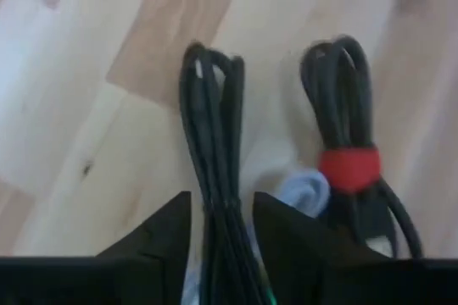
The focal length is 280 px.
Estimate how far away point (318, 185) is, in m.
0.133
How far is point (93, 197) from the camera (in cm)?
15.0
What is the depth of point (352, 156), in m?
0.127
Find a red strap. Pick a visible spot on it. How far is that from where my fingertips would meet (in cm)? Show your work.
Where the fingertips would meet: pixel (223, 202), depth ~ 10.9 cm
Red strap: pixel (349, 165), depth ~ 12.8 cm
Forward = object depth - fingertip depth = 12.8 - 10.9 = 1.9 cm
Right of the fingertips ~ 6.0 cm
Down from the fingertips ~ -1.4 cm
Straight-line distance = sqrt(forward**2 + right**2 + down**2) = sqrt(1.9**2 + 6.0**2 + (-1.4)**2) = 6.4 cm
